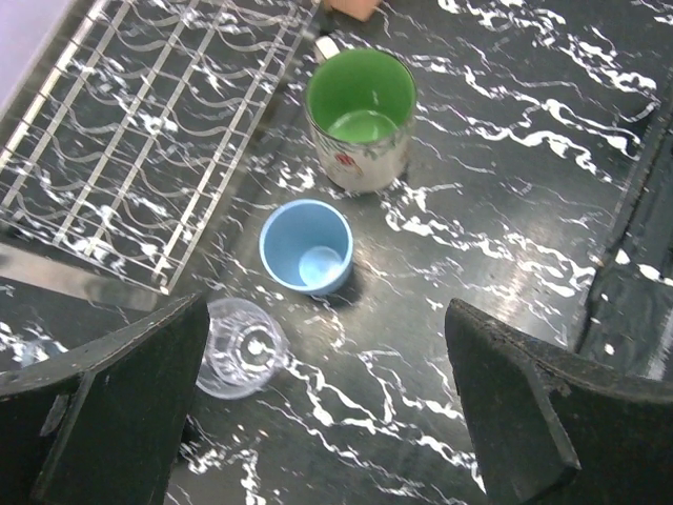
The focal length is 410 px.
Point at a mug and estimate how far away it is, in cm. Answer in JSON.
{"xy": [361, 94], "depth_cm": 44.3}
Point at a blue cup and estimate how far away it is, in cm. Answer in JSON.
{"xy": [307, 237], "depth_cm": 42.3}
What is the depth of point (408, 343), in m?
0.42
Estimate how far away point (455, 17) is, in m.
0.50
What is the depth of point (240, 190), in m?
0.48
